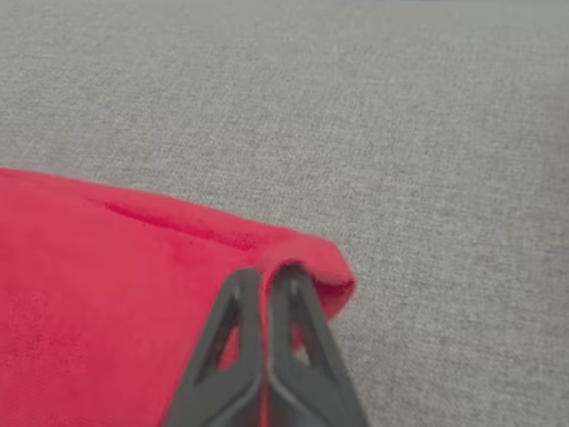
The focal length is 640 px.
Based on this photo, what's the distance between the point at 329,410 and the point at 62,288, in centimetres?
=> 8.6 cm
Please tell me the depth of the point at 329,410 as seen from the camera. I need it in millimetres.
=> 74 mm
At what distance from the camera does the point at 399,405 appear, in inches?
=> 5.7 in
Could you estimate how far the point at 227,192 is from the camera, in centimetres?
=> 20.0 cm
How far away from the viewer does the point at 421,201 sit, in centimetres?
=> 18.7 cm
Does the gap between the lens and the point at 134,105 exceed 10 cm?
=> yep
